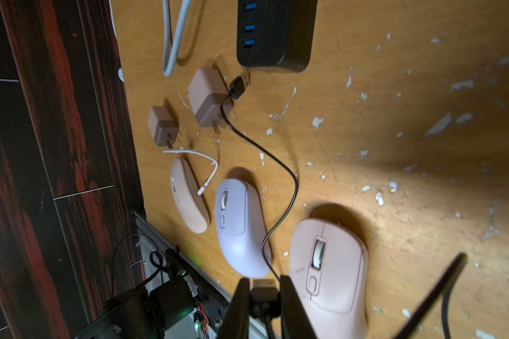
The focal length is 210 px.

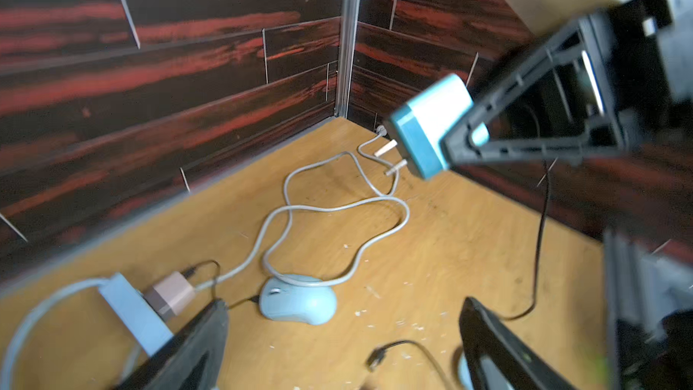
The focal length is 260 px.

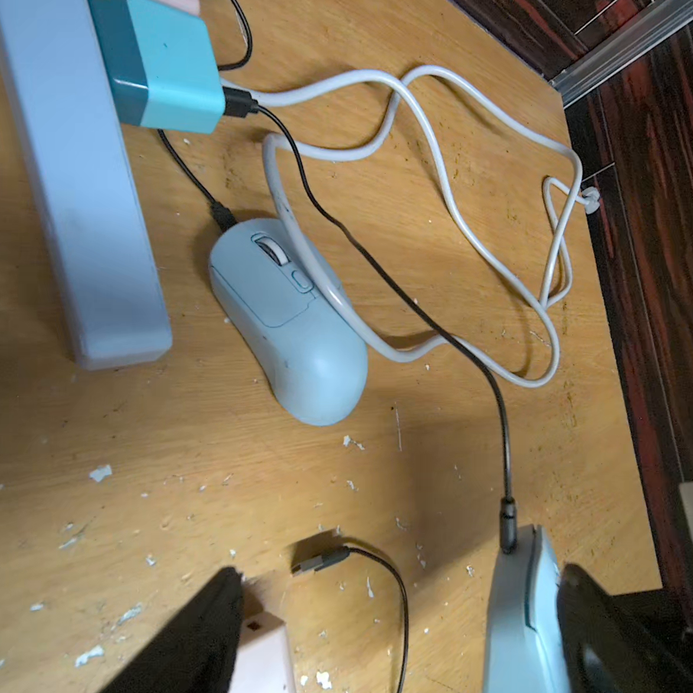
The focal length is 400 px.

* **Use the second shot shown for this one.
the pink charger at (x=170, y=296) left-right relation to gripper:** left
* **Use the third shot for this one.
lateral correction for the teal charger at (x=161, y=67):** left
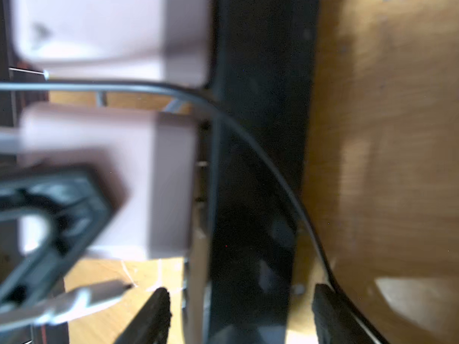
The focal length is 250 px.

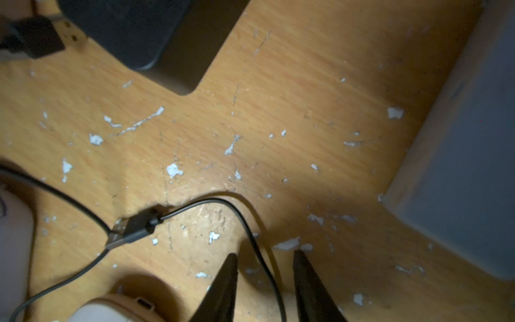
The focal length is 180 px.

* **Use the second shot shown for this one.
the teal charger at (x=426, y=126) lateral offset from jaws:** right: 5 cm
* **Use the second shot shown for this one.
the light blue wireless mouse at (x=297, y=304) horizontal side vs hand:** left
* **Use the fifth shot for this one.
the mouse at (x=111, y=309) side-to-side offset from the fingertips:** left: 8 cm
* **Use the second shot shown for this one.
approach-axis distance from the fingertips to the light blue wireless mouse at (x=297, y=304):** 17 cm
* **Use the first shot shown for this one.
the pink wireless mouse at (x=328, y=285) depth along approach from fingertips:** 3 cm
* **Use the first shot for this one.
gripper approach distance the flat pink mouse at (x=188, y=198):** 18 cm
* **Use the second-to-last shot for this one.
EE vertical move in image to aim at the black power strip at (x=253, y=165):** up
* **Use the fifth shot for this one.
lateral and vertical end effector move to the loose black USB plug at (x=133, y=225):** left: 8 cm, then up: 1 cm
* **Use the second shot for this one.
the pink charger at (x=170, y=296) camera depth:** 33 cm
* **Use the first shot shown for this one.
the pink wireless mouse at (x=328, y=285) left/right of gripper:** right
